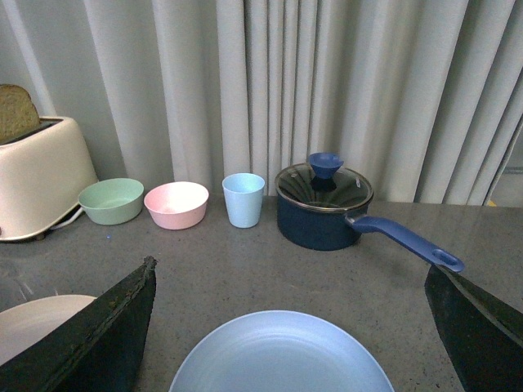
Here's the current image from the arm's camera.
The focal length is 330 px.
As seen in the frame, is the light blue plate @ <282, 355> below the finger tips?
Yes
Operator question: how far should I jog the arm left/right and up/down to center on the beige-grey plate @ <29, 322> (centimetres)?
29.3 to the left; 25.8 down
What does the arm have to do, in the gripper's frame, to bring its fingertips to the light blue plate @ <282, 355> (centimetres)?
1.5 to the right; 27.0 down; 15.6 forward
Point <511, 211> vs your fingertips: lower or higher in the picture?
Higher
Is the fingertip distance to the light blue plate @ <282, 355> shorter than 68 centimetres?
Yes
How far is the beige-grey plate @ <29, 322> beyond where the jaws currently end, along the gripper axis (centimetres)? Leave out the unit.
18.8
